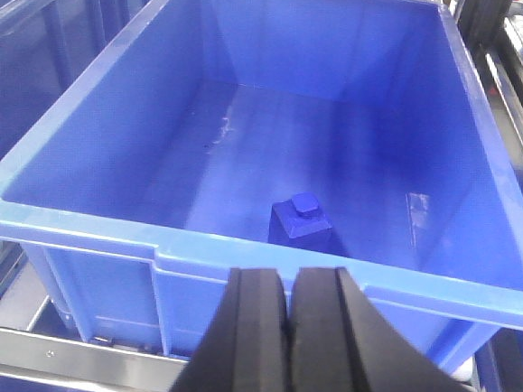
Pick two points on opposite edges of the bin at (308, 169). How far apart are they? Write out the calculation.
Real size ≈ 36.1 cm
Opposite edges: (10, 152), (515, 181)
Size in pixels = √((515 − 10)² + (181 − 152)²) = 506 px
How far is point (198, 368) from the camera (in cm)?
7.6
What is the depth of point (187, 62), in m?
0.607
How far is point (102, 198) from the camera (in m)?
0.407
